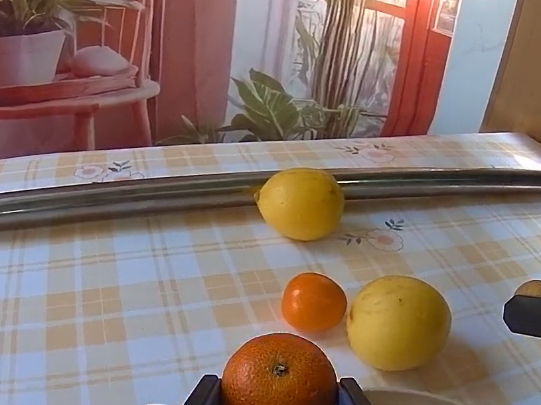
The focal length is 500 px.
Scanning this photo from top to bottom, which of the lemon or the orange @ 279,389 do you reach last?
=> The orange
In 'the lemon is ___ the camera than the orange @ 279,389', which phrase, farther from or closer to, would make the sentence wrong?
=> Closer to
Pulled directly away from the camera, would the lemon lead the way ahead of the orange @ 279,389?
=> Yes
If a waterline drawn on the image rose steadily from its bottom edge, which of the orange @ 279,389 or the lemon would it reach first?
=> The orange
